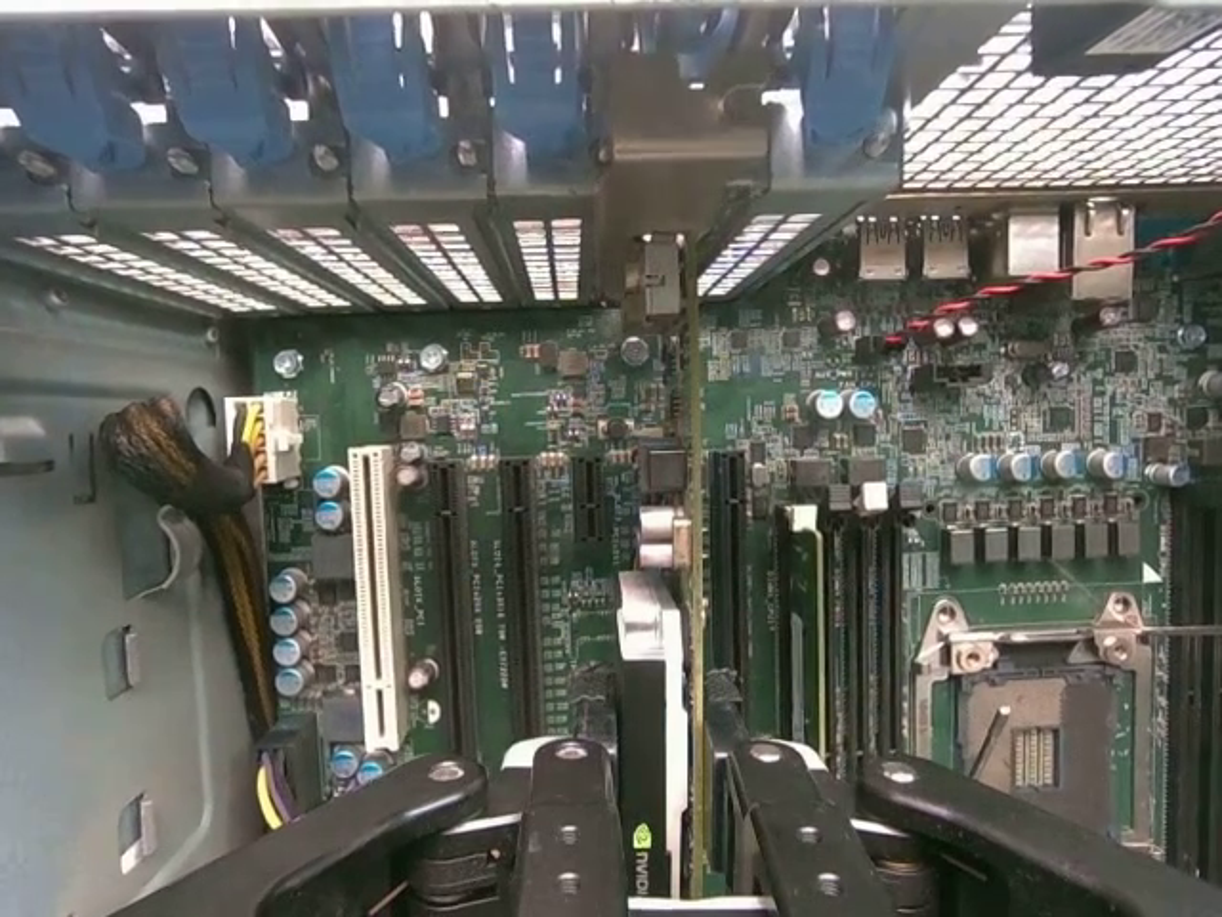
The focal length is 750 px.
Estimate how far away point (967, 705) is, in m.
0.23
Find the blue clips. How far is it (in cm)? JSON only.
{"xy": [382, 85], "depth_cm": 9.5}
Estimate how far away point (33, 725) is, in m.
0.14
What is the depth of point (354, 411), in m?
0.22
